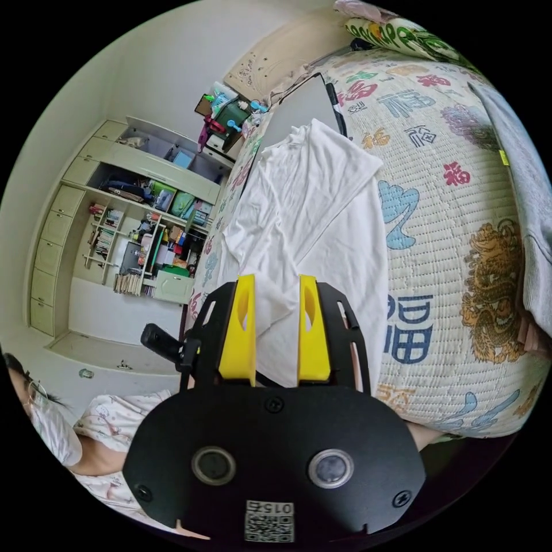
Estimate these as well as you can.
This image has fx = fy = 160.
How much further away from here is the point at (149,191) than the point at (265,160), in m?
1.64 m
Judging from the image, how far is the point at (149,191) from the point at (176,196), in m?
0.57 m
From where this photo was taken, how far away is the point at (176,196), in m?
2.57 m
